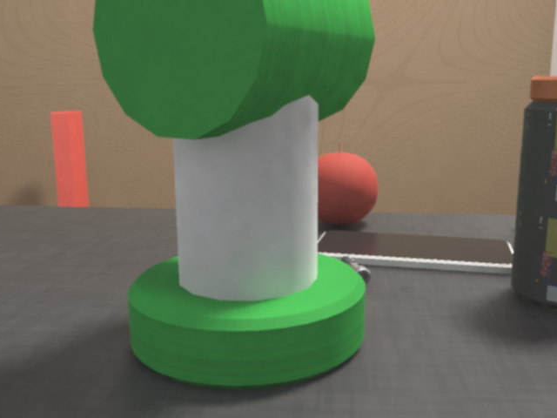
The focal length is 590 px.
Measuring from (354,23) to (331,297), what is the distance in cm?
14.0

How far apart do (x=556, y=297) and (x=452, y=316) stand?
2.57 inches

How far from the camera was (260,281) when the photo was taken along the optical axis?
293 millimetres

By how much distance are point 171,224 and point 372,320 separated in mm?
303

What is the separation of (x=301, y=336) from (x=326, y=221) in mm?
315

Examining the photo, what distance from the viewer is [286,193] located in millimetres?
289

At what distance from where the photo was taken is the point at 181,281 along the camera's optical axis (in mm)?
316

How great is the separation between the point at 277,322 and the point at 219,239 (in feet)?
0.163

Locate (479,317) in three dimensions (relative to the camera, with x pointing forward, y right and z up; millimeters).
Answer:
(358, 123, -66)

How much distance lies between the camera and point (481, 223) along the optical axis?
59.6 cm

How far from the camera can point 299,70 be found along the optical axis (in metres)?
0.267

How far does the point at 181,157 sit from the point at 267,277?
0.073 m

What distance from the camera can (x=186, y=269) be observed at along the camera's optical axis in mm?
308

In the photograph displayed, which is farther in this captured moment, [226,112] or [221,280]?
[221,280]

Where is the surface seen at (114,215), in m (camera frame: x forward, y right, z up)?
(0.646, -0.177, -0.007)

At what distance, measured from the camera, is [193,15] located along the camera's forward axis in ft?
0.827

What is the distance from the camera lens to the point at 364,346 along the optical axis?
322 millimetres

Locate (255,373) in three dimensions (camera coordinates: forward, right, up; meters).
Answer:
(0.273, -0.011, -0.075)

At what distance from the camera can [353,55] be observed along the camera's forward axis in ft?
1.006
